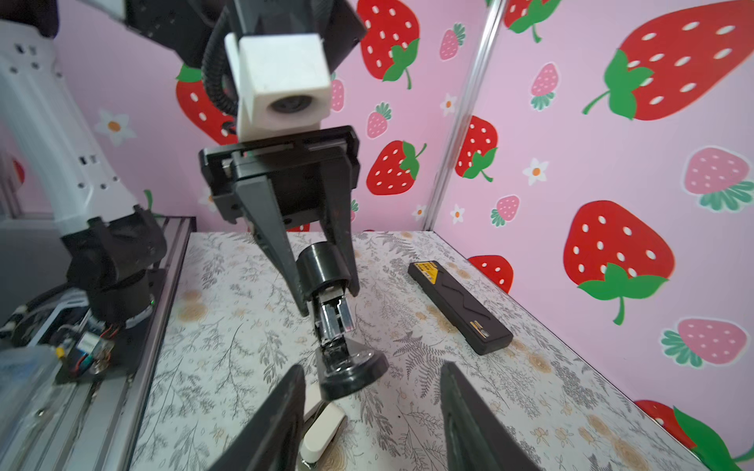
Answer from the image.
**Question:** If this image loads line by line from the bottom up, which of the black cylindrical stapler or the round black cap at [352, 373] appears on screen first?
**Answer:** The round black cap

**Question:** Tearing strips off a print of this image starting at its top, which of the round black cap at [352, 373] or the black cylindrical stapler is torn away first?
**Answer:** The black cylindrical stapler

